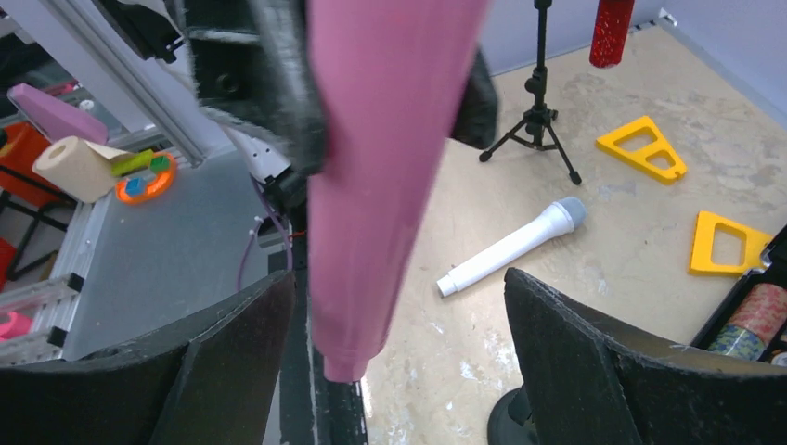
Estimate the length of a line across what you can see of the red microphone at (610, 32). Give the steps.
Physical size ~ 3.8 cm
Opposite edges: (594, 29), (626, 35)
Size in the image = sqrt((626 - 594)**2 + (35 - 29)**2) = 33 px
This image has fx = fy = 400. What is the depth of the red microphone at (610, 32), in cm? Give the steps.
Distance = focal length * physical size / size in the image = 400 * 3.8 / 33 = 46.1 cm
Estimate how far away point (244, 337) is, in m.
0.107
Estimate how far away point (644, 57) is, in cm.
75.1
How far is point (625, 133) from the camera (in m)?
0.647
